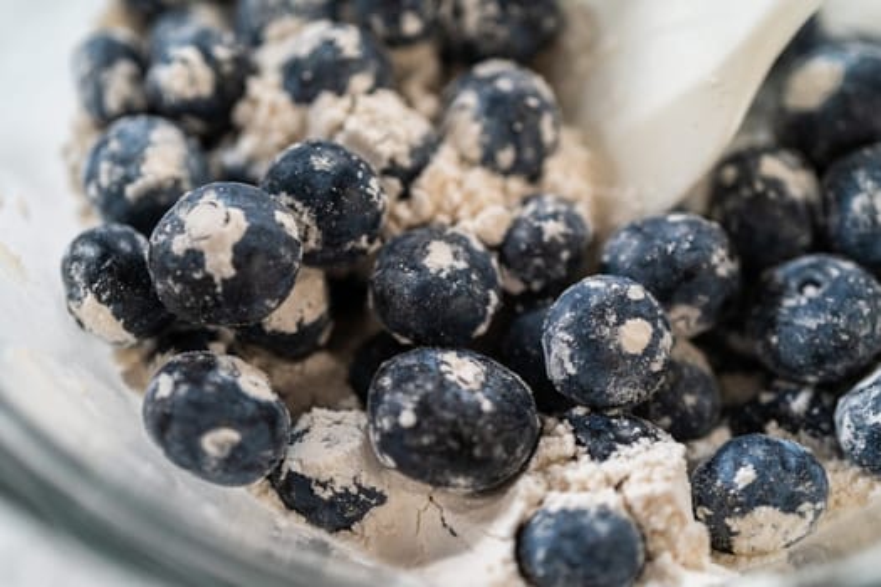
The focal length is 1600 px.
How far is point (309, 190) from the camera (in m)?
0.17
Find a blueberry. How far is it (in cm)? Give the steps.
Location: (452, 420)
Opposite edges: (370, 396), (536, 441)
Span in pixels = sqrt((536 - 370)^2 + (441 - 396)^2) = 172 px
Real span ≈ 1.7 cm
Depth = focal length * real span / span in pixels = 1600 * 1.7 / 172 = 15.8 cm
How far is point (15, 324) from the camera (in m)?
0.17
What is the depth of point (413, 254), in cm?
16.9
